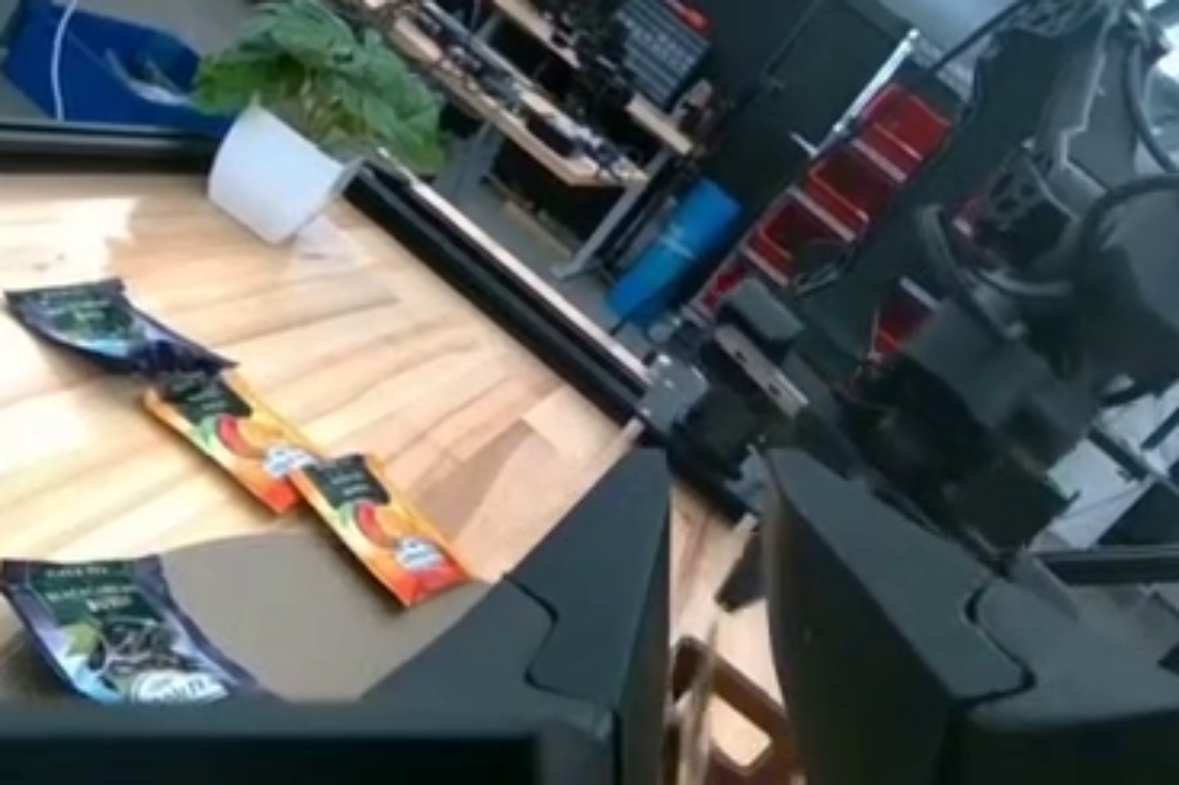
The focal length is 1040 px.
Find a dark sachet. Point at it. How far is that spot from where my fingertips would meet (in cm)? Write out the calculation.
Where the fingertips would meet: pixel (719, 505), depth: about 11.0 cm
Dark sachet: pixel (84, 315), depth: about 43.2 cm
Ahead = object depth - fingertip depth = 43.2 - 11.0 = 32.2 cm
Right of the fingertips: about -23.6 cm
Down from the fingertips: about -2.3 cm
Straight-line distance = sqrt(ahead^2 + right^2 + down^2) = sqrt(32.2^2 + (-23.6)^2 + (-2.3)^2) = 40.0 cm
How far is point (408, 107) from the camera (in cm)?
60.9
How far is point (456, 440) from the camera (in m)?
0.572
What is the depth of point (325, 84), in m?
0.584
